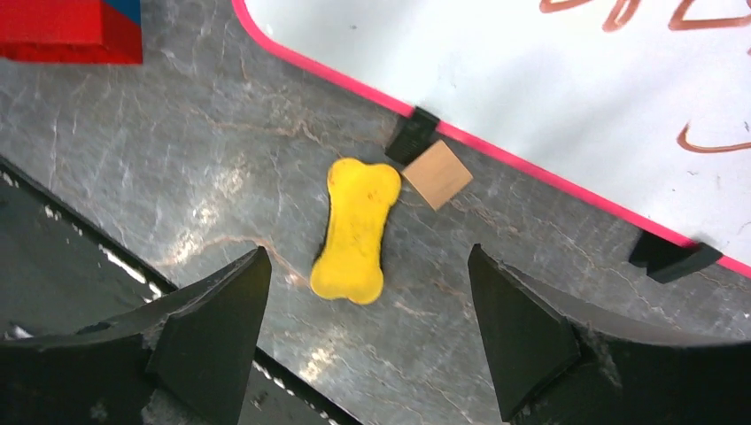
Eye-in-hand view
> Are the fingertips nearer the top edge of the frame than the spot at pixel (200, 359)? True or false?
True.
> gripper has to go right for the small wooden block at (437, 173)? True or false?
True
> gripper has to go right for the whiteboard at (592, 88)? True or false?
True
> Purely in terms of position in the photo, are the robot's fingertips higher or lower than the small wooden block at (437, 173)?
Lower.
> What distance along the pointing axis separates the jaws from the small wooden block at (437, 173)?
Approximately 1.9 inches.
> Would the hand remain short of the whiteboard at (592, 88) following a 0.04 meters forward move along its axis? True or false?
True
